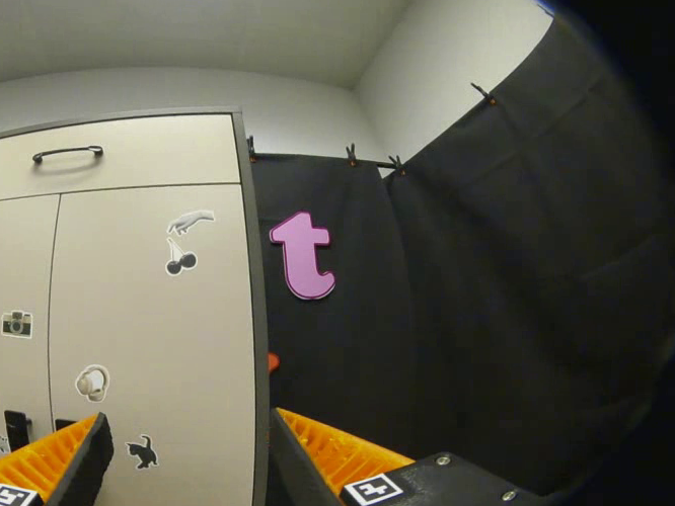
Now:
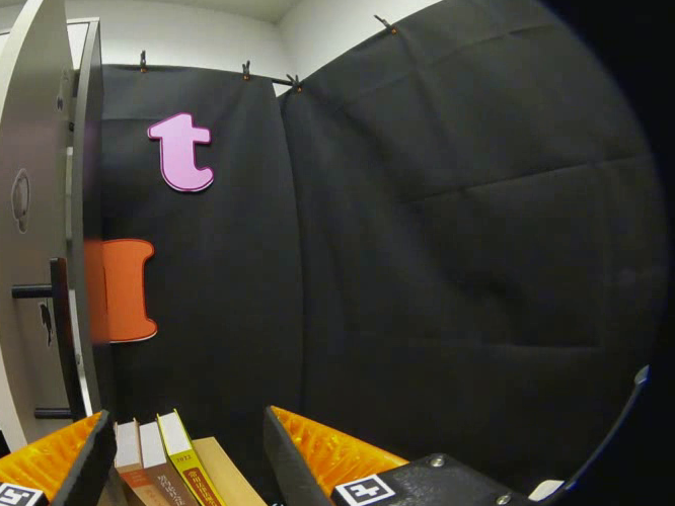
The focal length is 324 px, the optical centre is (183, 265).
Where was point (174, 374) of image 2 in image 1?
hidden
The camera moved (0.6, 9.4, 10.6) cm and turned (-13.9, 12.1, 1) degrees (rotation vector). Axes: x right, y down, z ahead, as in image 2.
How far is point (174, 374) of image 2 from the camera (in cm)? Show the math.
Same point in image 1: hidden, so can't triangulate
Depth by eye ≈ 84.3 cm
